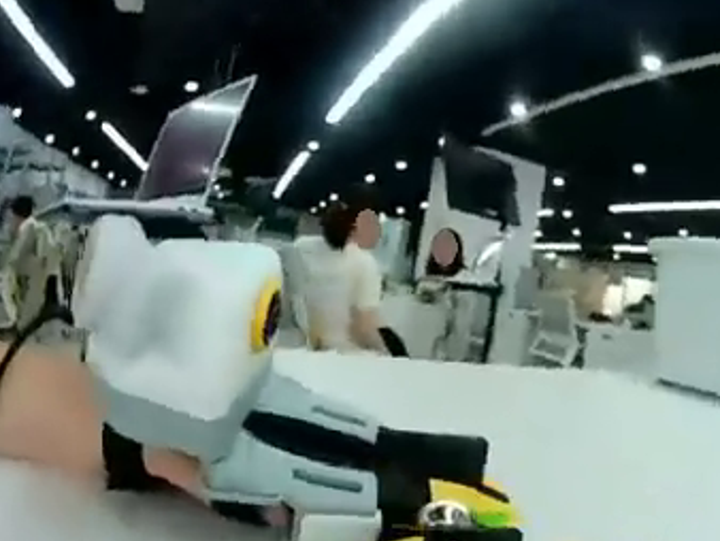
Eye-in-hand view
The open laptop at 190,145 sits 79.6 centimetres from the camera.
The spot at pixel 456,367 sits 63.9 centimetres from the camera.
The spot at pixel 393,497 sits 15.1 centimetres from the camera.
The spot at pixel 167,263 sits 13.2 centimetres from the camera.
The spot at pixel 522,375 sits 62.1 centimetres from the camera.
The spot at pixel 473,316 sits 228.6 centimetres from the camera.
